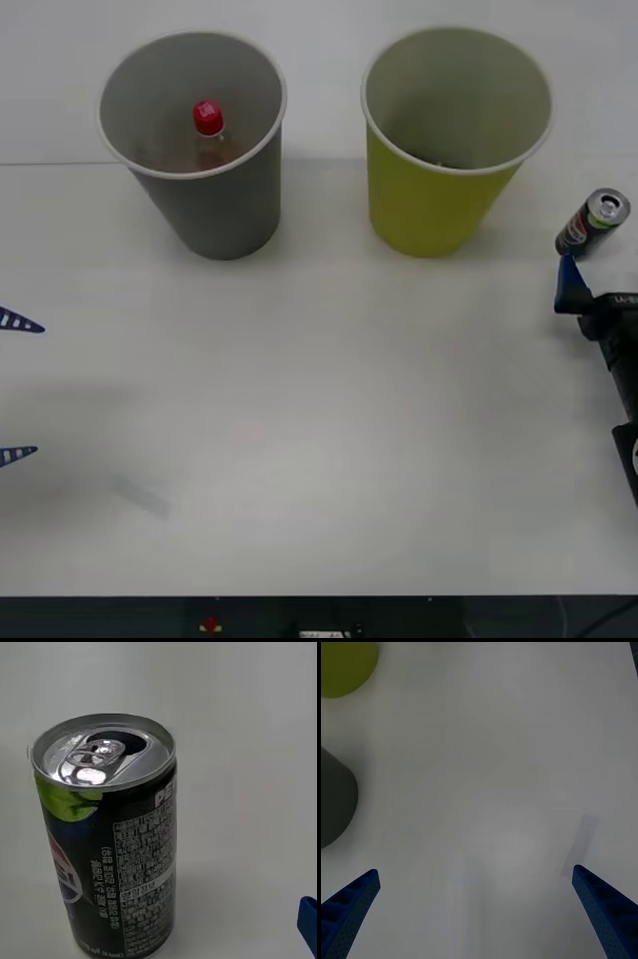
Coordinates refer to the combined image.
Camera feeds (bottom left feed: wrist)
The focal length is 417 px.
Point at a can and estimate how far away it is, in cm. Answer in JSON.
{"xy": [110, 846], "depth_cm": 14.9}
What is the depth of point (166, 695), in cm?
42.7
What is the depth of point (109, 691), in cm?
43.9
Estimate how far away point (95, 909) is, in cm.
17.1
